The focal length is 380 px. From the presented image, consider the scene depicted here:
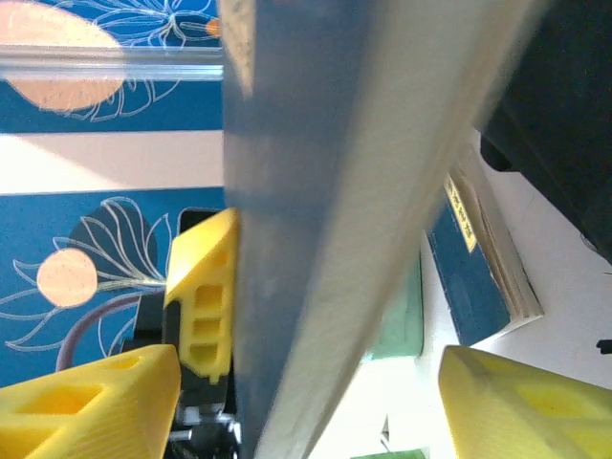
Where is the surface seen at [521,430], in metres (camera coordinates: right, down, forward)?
(0.035, 0.033, 0.060)

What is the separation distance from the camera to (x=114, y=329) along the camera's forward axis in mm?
641

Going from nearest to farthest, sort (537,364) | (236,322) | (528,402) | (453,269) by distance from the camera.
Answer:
1. (528,402)
2. (236,322)
3. (537,364)
4. (453,269)

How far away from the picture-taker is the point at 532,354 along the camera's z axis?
0.31 metres

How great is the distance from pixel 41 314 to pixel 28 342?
0.166 ft

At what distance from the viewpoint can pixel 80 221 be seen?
0.65 m

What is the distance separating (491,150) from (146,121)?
0.59 m

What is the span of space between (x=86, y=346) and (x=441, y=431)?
571mm

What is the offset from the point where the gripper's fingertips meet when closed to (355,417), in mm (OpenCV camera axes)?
(95, 322, 613)

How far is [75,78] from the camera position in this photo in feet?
2.18

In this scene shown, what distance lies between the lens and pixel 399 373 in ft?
2.02

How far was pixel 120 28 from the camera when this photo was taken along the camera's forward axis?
1.993 ft

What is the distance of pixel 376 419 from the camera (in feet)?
2.34

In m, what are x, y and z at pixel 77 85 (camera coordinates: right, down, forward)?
(-0.405, -0.258, 0.666)

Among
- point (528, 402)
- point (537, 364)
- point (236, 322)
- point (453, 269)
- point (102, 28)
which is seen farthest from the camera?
point (102, 28)

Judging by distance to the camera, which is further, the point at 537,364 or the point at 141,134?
the point at 141,134

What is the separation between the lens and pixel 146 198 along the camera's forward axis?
67.5 cm

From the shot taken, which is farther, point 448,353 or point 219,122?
point 219,122

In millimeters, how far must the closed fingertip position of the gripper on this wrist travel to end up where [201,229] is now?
72

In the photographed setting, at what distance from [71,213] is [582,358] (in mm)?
726

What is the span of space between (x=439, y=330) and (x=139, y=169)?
564mm

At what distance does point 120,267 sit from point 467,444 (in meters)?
0.68

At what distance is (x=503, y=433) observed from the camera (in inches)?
2.59

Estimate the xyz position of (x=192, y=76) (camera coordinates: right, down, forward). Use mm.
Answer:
(-209, -286, 699)

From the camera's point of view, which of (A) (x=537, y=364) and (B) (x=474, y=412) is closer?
(B) (x=474, y=412)

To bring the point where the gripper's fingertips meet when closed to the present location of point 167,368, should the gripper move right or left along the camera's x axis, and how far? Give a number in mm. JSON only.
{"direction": "left", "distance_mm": 34}

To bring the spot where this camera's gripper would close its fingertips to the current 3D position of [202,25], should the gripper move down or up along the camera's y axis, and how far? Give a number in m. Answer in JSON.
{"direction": "up", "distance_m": 0.371}
